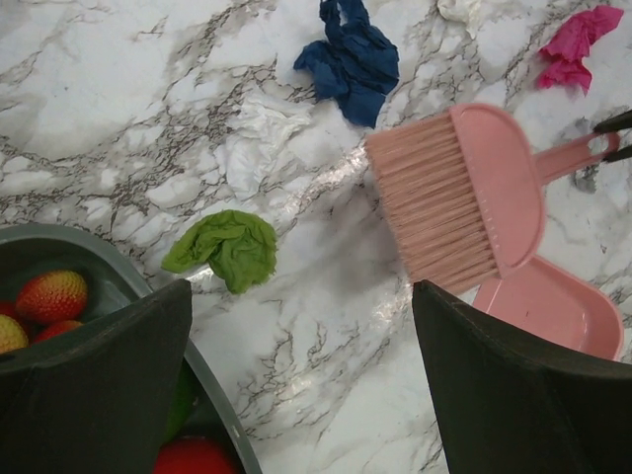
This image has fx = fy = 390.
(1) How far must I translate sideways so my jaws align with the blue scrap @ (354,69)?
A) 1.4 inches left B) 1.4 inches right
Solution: B) 1.4 inches right
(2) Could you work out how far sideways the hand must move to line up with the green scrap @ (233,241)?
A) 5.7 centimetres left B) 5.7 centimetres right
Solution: A) 5.7 centimetres left
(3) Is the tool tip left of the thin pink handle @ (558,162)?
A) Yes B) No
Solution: A) Yes
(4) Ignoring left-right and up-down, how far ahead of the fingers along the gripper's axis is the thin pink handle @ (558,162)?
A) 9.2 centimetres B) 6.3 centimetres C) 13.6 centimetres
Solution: C) 13.6 centimetres
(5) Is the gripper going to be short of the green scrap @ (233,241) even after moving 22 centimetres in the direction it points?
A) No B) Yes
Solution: A) No
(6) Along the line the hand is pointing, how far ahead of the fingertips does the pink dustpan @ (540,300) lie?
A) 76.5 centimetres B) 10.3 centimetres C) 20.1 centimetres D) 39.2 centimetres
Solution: B) 10.3 centimetres
